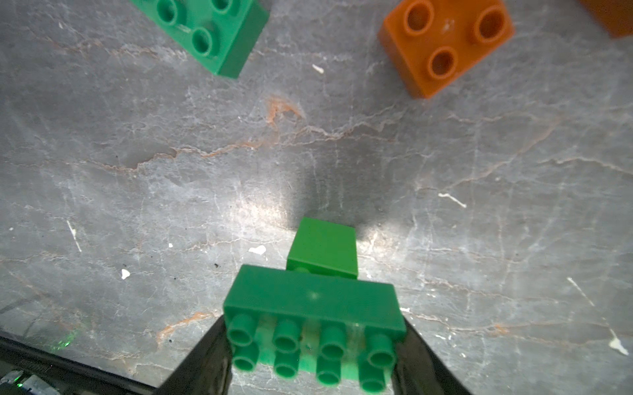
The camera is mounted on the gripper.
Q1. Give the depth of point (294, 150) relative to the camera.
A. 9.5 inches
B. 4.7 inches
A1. B

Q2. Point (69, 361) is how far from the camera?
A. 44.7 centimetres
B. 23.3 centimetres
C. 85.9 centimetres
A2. B

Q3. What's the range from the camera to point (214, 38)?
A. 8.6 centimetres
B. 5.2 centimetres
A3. A

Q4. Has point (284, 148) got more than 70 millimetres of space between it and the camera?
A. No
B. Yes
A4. B

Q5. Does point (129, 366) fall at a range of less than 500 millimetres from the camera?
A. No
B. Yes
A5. B

